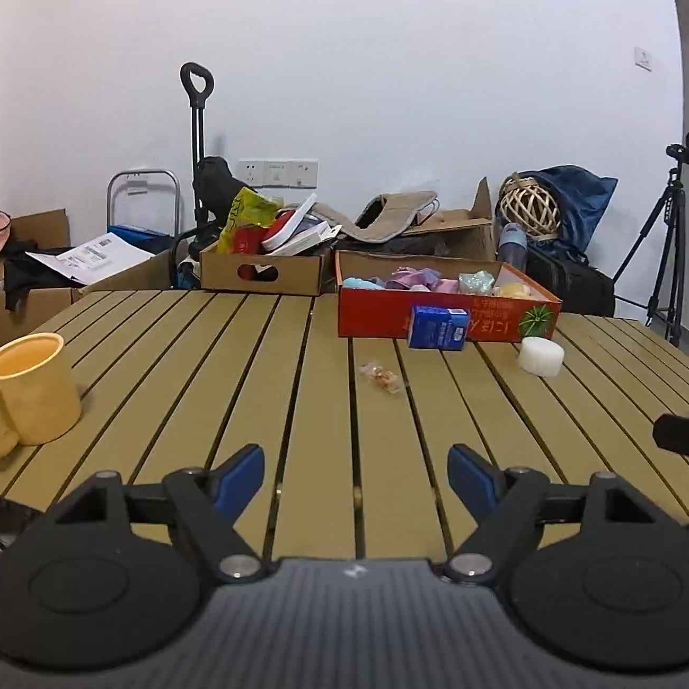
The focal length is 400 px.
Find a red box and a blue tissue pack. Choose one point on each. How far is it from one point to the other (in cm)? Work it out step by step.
Red box: pixel (376, 318), depth: about 51.1 cm
Blue tissue pack: pixel (438, 327), depth: about 48.9 cm
Gap in the image plane: about 7.8 cm
Depth gap = 51.1 - 48.9 = 2.2 cm
Total distance = sqrt(gap in the image plane^2 + depth gap^2) = sqrt(7.8^2 + 2.2^2) = 8.1 cm
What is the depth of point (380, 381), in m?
0.415
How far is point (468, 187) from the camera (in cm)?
113.7
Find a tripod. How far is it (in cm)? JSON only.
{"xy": [670, 233], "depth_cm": 89.3}
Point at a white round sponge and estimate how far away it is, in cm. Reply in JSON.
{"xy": [541, 356], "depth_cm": 45.3}
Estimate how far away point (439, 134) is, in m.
1.065
